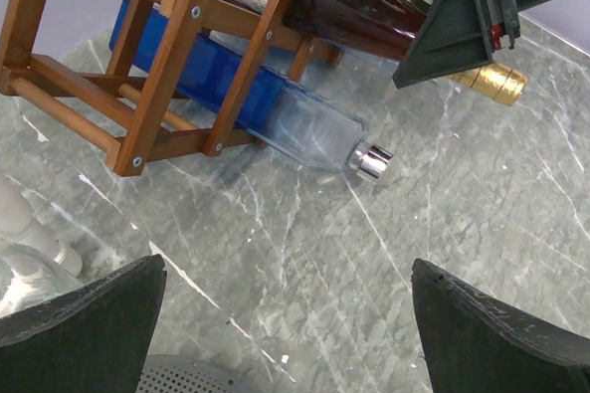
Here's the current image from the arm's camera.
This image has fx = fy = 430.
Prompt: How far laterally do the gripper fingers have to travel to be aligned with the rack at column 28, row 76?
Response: About 20.0 cm to the left.

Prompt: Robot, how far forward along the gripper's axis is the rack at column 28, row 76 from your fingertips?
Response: 19.7 cm from the fingertips.

